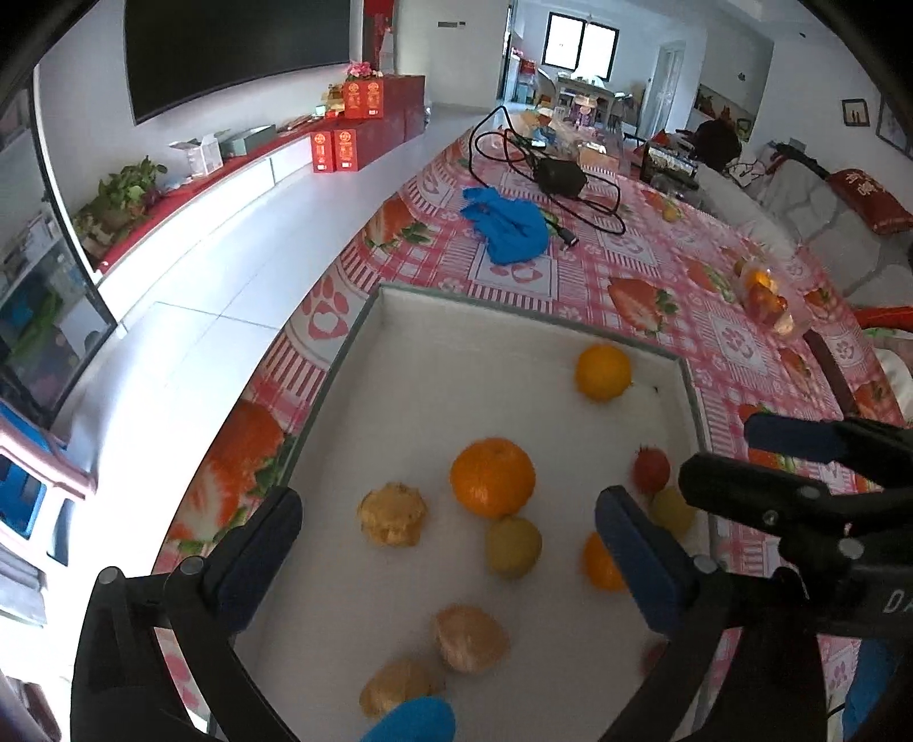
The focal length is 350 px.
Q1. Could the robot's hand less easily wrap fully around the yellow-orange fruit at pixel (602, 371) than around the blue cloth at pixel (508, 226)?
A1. no

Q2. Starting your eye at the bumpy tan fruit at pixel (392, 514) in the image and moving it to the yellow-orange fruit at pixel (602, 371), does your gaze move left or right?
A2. right

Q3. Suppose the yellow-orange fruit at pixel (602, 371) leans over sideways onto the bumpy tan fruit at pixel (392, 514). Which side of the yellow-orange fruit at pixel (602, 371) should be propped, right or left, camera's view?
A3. left

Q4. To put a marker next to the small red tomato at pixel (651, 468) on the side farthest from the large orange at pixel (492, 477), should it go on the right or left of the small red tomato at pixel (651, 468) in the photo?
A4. right

